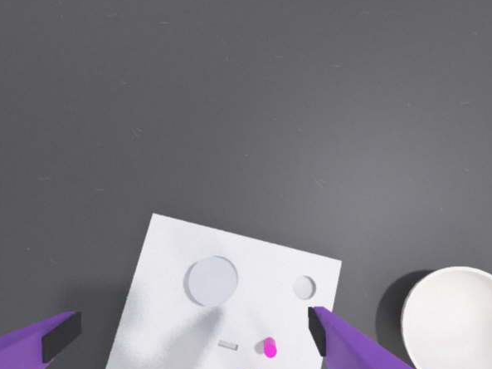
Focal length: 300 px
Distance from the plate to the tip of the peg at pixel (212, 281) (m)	0.025
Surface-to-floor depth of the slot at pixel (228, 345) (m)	0.005
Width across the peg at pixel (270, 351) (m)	0.011
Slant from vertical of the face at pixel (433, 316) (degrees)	90
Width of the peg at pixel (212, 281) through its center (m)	0.044
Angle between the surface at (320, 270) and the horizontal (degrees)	0
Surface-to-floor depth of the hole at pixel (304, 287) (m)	0.008
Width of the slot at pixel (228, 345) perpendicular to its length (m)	0.006
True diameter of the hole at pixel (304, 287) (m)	0.023
